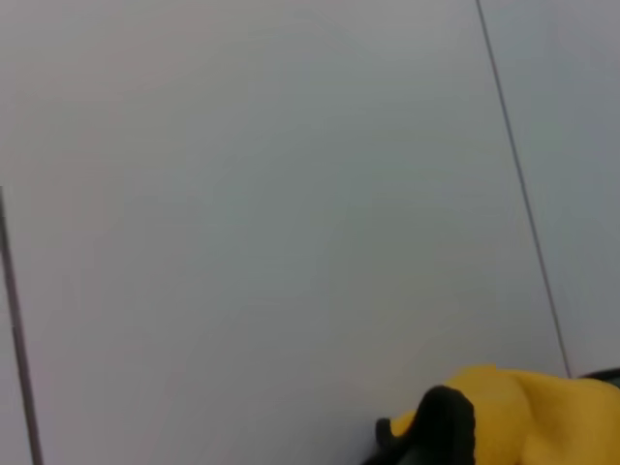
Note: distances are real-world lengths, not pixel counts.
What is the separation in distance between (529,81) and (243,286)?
13.77 inches

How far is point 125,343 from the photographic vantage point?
1.066ft

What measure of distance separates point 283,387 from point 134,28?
0.238 metres

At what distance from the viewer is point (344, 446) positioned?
0.383 meters

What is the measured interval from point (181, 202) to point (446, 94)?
0.255 metres

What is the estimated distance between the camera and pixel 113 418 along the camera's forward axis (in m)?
0.315

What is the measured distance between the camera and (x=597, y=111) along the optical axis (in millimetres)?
601

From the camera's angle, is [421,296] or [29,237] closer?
[29,237]

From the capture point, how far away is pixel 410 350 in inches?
16.76

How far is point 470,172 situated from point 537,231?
0.276 feet

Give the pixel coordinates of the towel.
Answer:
[533, 416]

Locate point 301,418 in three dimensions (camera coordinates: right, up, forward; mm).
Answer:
(-1, -115, 371)

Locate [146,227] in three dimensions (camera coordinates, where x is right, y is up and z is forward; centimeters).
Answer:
(-9.1, 0.5, 34.2)

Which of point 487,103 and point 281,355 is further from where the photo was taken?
point 487,103

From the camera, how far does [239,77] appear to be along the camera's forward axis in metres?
0.392

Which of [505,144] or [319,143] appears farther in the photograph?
[505,144]

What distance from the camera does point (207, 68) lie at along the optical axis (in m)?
0.381

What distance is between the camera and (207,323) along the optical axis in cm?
35.1
